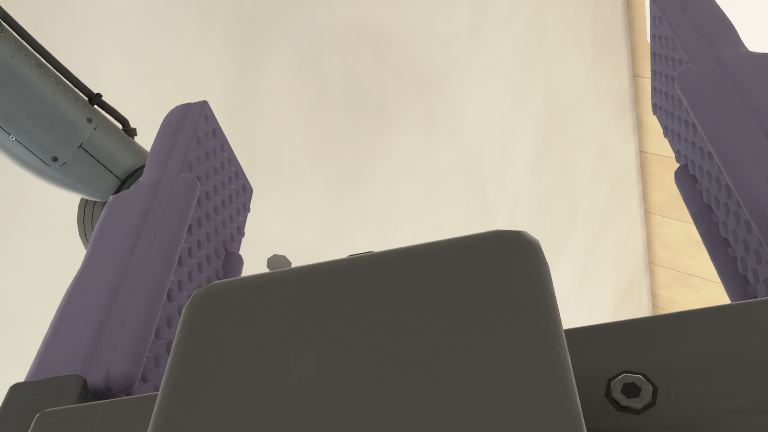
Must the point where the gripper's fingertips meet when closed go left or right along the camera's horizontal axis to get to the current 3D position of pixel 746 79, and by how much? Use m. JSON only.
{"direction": "right", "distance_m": 0.047}

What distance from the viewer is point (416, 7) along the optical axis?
1092 millimetres

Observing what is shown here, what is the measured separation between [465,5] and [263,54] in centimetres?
46.8

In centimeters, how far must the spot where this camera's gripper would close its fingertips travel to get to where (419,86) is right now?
101.7

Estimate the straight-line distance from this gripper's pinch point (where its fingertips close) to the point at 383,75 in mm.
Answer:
935

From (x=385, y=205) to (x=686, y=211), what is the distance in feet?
4.90

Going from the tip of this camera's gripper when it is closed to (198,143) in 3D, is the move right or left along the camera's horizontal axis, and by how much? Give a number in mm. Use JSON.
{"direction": "left", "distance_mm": 49}

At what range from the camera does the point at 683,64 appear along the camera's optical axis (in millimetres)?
121

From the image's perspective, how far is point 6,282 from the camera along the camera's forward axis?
0.69 metres

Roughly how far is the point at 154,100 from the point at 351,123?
13.50 inches

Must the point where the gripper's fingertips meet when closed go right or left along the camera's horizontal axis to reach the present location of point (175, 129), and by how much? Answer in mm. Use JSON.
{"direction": "left", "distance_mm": 54}

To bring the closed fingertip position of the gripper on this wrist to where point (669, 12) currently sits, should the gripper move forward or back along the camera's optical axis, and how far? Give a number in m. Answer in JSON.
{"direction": "back", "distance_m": 0.025}

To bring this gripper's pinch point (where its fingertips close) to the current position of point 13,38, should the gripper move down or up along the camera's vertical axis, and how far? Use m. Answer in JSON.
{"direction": "up", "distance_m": 0.092}

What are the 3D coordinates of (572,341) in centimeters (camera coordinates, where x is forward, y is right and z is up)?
(7.2, 2.0, -1.3)

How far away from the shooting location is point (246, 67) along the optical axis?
2.803ft

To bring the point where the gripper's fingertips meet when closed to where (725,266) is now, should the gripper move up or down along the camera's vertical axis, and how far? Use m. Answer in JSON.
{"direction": "down", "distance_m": 0.034}

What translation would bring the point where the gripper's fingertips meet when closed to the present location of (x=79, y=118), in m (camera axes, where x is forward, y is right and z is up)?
(0.327, -0.221, 0.042)

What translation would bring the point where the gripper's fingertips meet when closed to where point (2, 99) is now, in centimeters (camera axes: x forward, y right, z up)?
(29.5, -25.7, 5.0)

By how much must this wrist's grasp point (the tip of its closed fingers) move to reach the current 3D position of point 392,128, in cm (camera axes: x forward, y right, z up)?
(96.9, 0.4, 11.6)

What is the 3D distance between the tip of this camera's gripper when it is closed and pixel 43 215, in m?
0.65
